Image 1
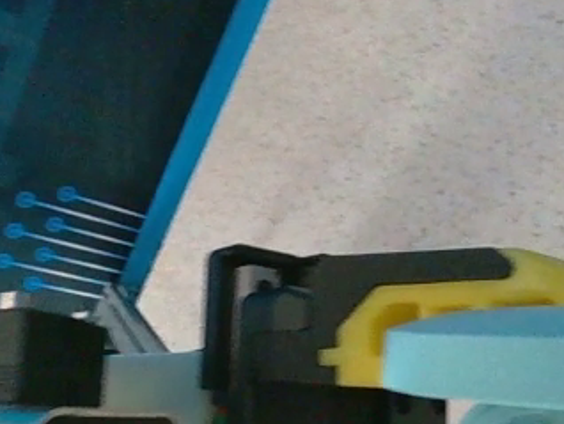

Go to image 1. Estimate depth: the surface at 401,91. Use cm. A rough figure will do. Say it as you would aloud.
fifty-three centimetres
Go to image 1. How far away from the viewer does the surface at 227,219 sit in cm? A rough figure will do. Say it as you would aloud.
sixty-six centimetres
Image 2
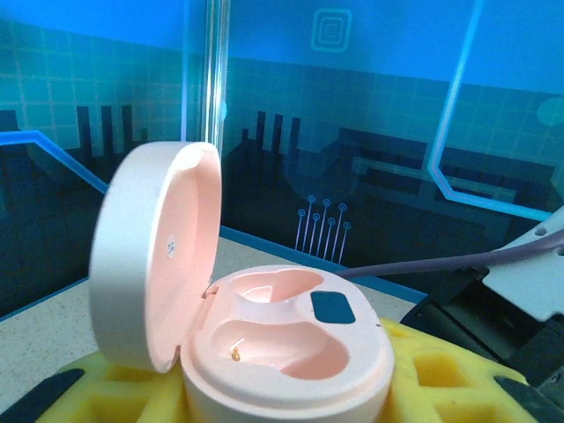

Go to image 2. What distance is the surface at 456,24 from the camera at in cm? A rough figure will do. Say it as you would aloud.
fifty-seven centimetres
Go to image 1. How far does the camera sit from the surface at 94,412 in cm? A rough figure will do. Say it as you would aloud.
eleven centimetres
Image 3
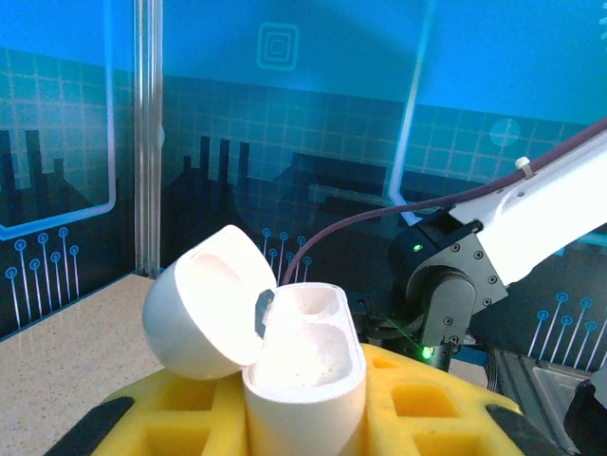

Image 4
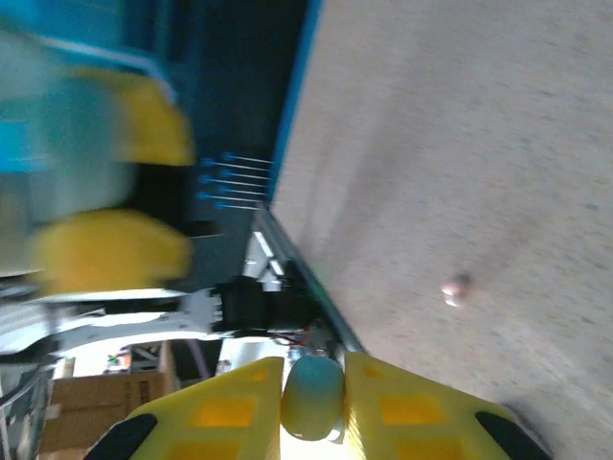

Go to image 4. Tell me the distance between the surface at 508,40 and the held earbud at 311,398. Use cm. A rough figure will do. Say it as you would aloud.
thirty-four centimetres
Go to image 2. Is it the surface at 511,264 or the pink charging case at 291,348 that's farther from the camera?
the surface at 511,264
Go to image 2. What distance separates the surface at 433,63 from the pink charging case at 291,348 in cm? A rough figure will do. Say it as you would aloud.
sixty-six centimetres
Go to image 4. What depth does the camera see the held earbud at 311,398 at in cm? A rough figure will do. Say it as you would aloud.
eight centimetres
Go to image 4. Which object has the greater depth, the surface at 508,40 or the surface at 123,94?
the surface at 508,40
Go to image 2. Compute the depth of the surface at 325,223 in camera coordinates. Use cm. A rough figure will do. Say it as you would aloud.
seventy-eight centimetres
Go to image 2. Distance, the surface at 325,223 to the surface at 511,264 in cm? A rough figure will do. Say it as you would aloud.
sixty centimetres
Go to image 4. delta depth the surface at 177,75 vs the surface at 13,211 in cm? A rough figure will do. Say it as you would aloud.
forty-eight centimetres
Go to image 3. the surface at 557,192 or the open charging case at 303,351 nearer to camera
the open charging case at 303,351
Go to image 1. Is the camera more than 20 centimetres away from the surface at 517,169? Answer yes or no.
yes
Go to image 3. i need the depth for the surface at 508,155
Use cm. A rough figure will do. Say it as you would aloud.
fifty-nine centimetres
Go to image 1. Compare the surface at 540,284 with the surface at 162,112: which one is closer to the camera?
the surface at 540,284
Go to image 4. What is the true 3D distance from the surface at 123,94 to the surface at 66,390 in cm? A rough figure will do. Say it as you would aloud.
two hundred twenty-five centimetres
